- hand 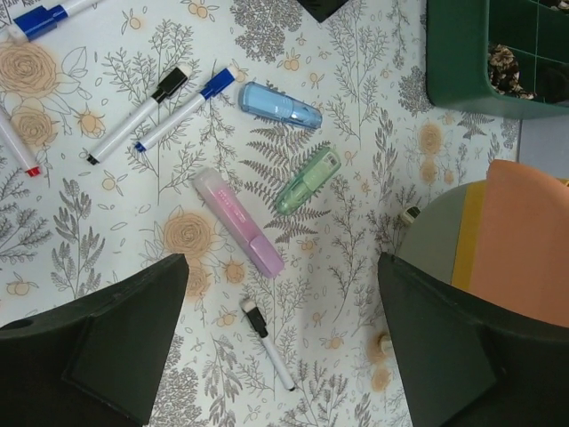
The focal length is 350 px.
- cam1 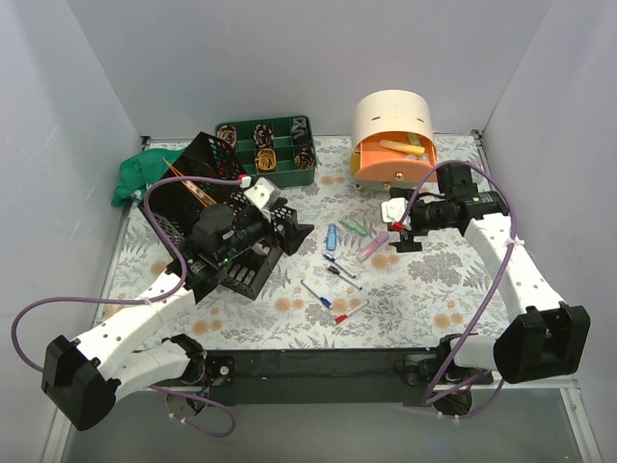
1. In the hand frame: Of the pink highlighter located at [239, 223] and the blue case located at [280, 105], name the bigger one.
pink highlighter
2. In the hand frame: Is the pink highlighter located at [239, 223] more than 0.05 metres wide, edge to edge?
No.
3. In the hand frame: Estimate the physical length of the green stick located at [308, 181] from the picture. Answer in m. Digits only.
0.086
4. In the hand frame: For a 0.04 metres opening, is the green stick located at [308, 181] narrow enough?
Yes.
